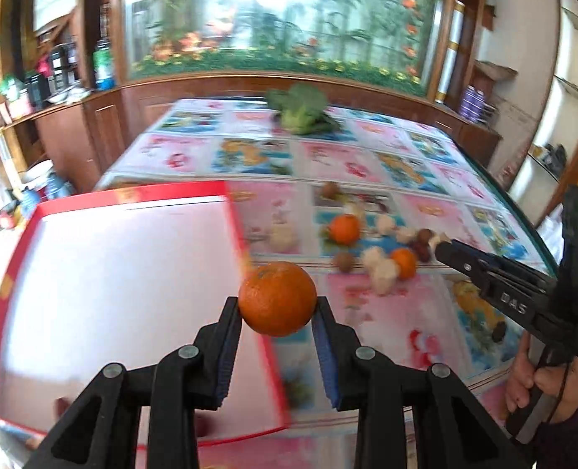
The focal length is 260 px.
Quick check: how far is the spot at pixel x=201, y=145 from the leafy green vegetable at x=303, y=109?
20 cm
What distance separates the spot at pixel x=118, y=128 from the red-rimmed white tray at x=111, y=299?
138 cm
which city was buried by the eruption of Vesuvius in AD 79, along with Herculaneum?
Pompeii was buried by that eruption.
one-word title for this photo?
Gripping
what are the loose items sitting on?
a table with a colourful patchwork-print covering
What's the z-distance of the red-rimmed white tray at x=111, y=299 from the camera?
18 cm
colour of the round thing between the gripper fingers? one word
orange
